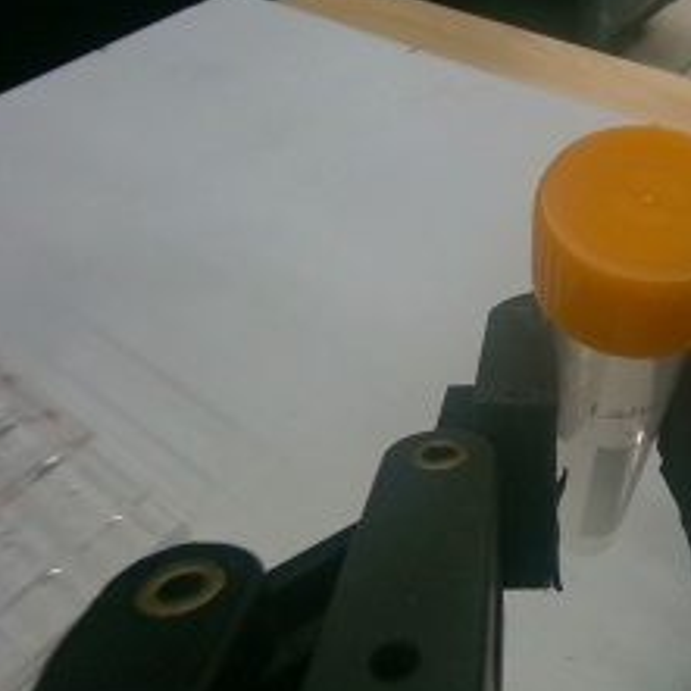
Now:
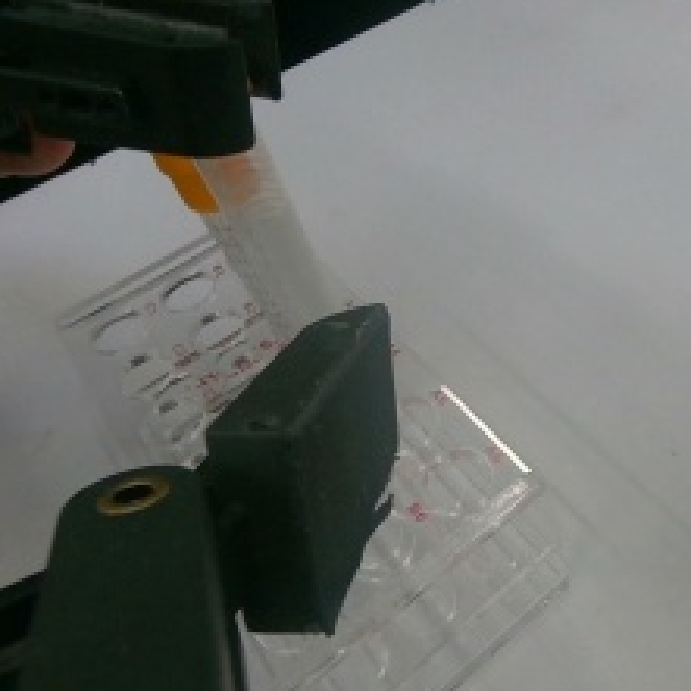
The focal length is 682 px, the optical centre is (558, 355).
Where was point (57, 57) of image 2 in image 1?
out of view
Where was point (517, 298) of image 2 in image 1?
[165, 307]
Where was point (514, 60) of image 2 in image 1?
[182, 100]
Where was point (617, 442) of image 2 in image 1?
[243, 411]
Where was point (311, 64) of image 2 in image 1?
out of view
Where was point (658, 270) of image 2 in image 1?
[294, 268]
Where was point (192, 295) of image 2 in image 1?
out of view
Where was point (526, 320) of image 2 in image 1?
[171, 324]
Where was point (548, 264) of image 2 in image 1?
[196, 274]
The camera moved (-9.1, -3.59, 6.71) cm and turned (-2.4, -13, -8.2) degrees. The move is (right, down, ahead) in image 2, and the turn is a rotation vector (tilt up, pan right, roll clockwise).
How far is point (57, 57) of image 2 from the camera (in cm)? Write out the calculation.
Match in image 1: out of view, so can't triangulate
Depth by eye ≈ 12.1 cm
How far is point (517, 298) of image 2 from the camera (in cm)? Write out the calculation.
Match in image 1: (165, 307)
Lens distortion: small
Without the rotation = (165, 307) rotated by (2.4, 13, 8.2) degrees = (360, 244)
Shift in x = 360 - 517 = -157 px
Pixels from centre = 360 - 558 = -198 px
Depth = (focal length · move right - pixels from centre · move ahead) / shift = (682 · (-9.1) - (-198) · 6.71) / (-157) = (-6206.2 - (-1328.58)) / (-157) = -4877.62 / (-157) = 31.1 cm
